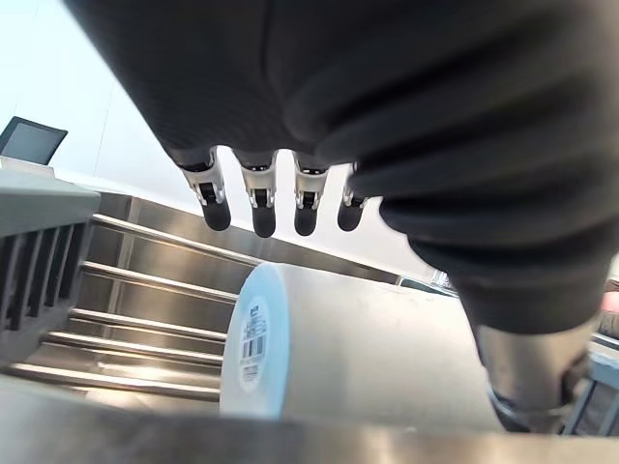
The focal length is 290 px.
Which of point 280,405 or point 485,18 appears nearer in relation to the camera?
point 485,18

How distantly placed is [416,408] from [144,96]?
0.121m

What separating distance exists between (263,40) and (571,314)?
0.273 feet

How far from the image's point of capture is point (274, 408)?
0.091 metres

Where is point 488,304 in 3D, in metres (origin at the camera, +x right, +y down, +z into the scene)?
(0.039, 0.014, 0.067)

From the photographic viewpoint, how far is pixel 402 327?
0.372 ft

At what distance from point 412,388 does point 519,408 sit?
30 millimetres

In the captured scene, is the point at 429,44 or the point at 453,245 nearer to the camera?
the point at 429,44

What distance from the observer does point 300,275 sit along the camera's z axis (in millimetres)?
116

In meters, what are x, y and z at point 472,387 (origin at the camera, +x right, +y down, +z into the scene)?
(0.055, 0.052, 0.106)

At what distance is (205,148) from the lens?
0.320ft

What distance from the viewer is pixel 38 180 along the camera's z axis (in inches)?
6.11

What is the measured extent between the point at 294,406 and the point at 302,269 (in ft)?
0.160

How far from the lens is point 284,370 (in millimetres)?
93

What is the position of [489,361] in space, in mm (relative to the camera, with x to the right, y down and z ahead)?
(46, 33, 80)

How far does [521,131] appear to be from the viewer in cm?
4.8

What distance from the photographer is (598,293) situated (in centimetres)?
6.1

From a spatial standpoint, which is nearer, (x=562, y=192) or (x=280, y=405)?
(x=562, y=192)

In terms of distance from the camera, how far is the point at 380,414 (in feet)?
0.304

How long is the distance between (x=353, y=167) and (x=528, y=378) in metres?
0.072

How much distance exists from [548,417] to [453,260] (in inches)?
2.21

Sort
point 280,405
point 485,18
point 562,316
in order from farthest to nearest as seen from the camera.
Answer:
point 280,405
point 562,316
point 485,18

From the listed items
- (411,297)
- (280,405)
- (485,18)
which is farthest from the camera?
(411,297)
